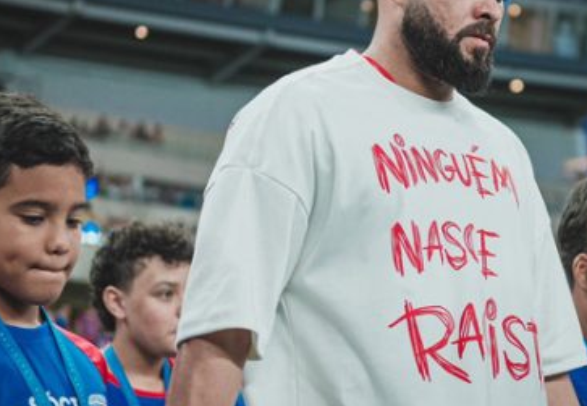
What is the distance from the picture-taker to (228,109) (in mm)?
26257

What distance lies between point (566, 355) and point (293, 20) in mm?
22759

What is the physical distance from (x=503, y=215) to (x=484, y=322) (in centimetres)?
26

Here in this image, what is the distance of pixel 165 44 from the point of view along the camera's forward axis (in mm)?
25484

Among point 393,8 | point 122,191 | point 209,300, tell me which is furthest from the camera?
point 122,191

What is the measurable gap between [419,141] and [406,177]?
111mm

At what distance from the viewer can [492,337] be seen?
7.95ft

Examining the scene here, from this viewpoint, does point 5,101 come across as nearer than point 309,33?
Yes

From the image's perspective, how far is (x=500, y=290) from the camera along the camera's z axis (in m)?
2.47

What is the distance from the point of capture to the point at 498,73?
2617 centimetres

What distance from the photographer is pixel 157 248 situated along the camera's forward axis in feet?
14.6

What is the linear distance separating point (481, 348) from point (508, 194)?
1.27ft

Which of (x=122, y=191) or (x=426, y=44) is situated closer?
(x=426, y=44)

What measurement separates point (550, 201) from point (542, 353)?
23.6m

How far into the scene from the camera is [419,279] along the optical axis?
7.85 ft

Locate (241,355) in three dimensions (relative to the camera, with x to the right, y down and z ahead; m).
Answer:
(-0.10, 0.28, 2.32)

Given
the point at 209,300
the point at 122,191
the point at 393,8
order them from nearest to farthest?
1. the point at 209,300
2. the point at 393,8
3. the point at 122,191

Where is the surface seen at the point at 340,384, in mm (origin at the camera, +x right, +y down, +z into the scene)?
(87, 335, 2323)

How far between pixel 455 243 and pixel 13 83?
22.5m

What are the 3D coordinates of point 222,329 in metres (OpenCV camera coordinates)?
(-0.13, 0.23, 2.29)

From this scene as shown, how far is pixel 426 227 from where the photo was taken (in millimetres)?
2443

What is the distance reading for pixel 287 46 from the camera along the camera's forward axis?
81.7 ft

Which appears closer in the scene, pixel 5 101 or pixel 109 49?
pixel 5 101
